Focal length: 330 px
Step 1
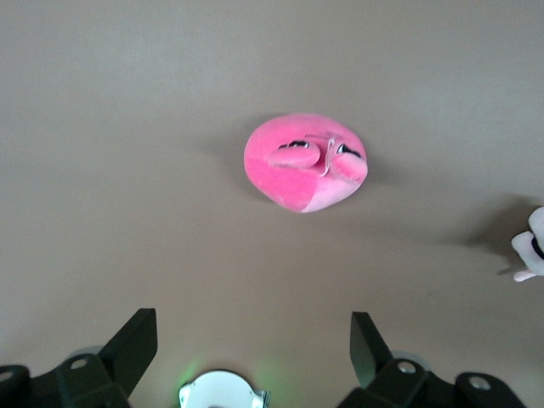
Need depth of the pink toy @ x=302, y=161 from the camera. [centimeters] 38.4
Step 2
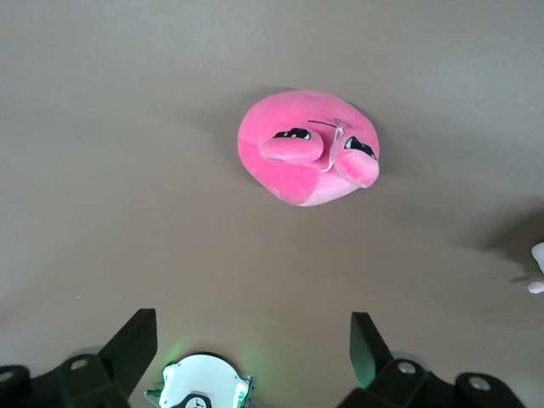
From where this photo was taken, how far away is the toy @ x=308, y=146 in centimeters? 31.6
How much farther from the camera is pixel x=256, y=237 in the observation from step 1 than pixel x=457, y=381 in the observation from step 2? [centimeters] 51.7
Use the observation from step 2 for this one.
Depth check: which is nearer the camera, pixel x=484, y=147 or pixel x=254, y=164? pixel x=254, y=164
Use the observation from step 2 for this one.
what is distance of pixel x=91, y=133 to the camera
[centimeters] 52.0
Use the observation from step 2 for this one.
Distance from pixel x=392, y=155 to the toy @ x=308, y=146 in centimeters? 23.4
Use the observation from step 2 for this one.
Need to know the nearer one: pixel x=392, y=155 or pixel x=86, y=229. pixel x=392, y=155
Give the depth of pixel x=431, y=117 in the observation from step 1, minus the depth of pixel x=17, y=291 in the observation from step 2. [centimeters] -11.2
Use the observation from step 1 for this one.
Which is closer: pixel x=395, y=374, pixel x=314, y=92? pixel x=395, y=374
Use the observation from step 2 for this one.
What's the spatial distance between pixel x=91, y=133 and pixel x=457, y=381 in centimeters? 57.1
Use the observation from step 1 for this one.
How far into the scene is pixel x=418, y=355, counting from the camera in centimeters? 67.4
